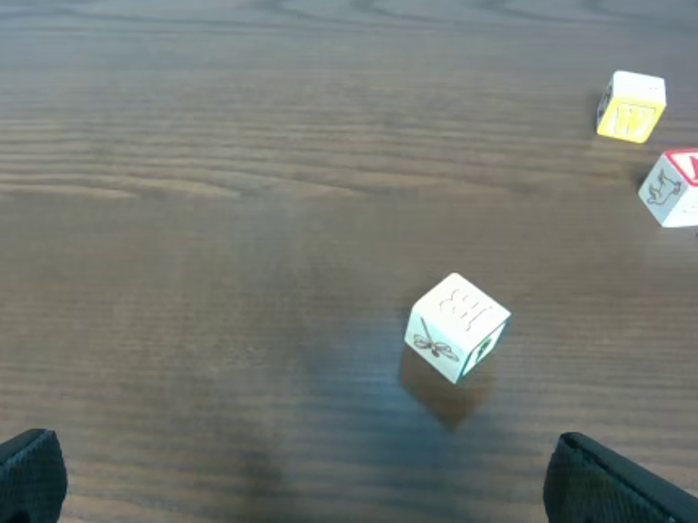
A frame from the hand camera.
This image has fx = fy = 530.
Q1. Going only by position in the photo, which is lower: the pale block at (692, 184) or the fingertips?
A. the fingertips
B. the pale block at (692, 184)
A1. A

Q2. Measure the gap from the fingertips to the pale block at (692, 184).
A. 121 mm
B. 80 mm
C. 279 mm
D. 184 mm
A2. C

